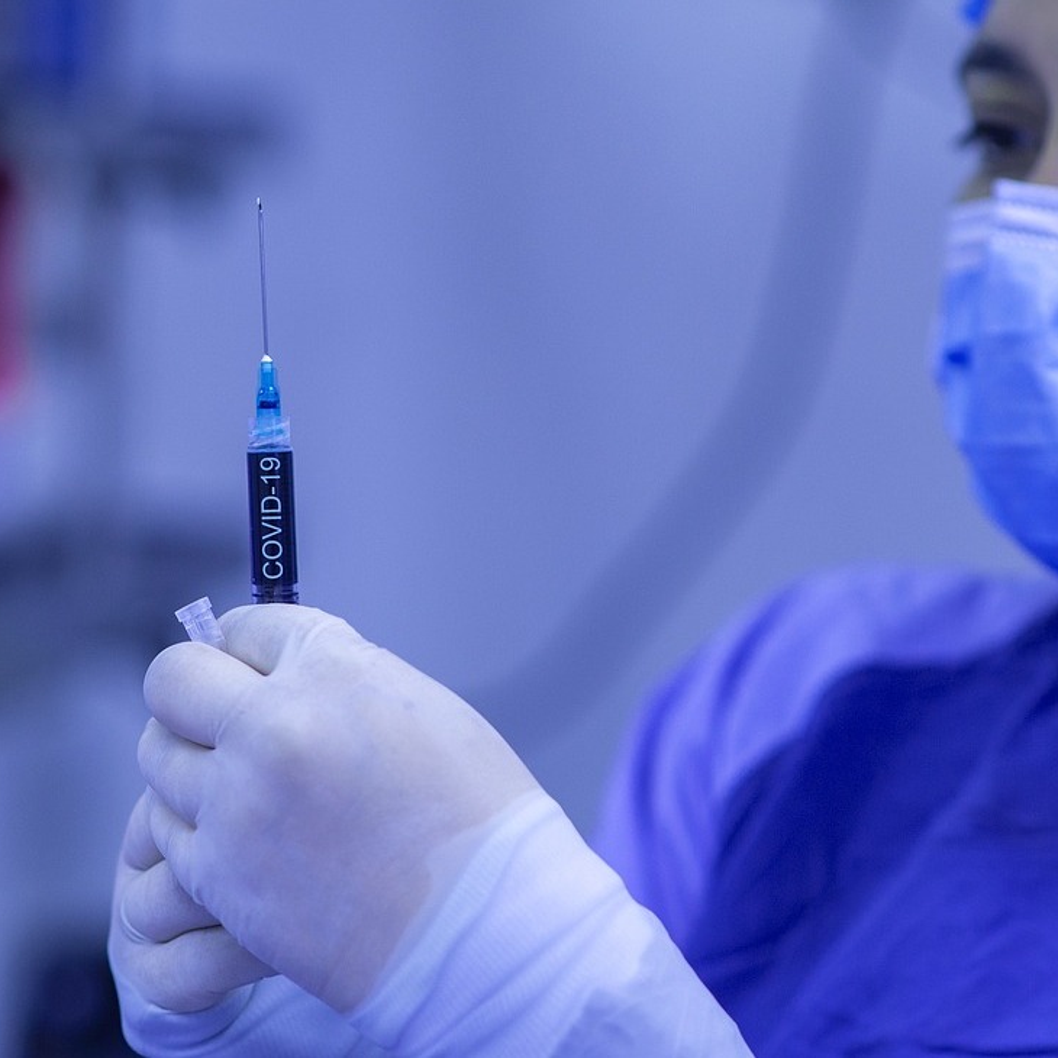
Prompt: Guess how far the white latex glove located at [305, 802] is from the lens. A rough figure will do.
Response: 65 cm

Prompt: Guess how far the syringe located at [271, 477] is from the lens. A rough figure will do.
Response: 67 cm

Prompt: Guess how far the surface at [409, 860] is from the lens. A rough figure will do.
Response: 65 cm

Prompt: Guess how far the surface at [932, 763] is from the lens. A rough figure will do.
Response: 86 cm

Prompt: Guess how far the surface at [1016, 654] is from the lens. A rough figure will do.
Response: 89 cm

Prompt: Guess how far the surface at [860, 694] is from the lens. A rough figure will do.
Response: 89 cm

